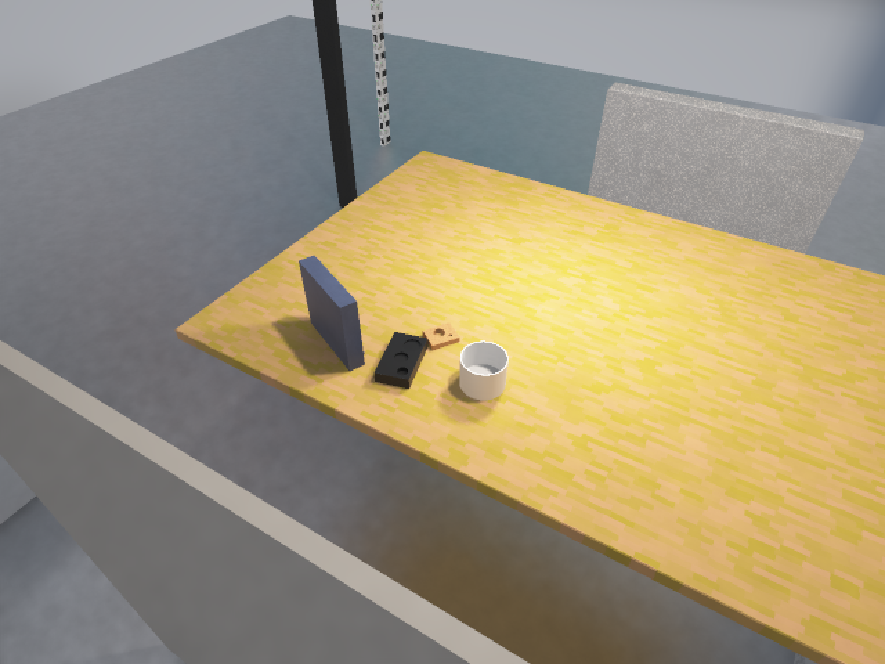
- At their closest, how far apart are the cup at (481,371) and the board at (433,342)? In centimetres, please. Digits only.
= 8
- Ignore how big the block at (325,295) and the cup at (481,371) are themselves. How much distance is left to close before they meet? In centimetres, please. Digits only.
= 19
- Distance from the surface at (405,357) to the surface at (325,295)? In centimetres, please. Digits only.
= 20
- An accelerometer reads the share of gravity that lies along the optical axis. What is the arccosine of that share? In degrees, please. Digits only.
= 47
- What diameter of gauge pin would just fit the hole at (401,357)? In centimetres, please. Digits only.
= 3
